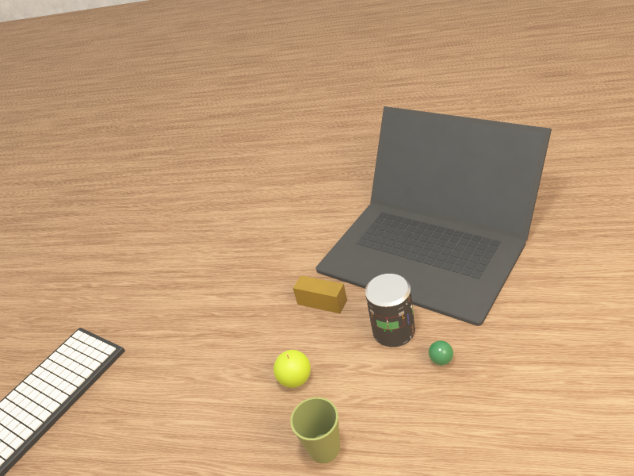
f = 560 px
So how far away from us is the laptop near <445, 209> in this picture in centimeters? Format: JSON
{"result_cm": 116.5}

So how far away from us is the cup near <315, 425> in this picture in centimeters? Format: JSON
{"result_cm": 84.3}

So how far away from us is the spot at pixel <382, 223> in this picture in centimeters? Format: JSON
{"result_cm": 120.0}

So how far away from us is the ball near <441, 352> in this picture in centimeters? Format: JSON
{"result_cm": 89.1}

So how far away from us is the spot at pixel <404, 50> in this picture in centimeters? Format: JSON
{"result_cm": 189.8}

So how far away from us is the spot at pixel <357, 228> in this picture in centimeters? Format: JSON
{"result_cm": 120.5}

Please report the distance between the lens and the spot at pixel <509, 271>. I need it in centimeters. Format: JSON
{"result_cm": 103.0}

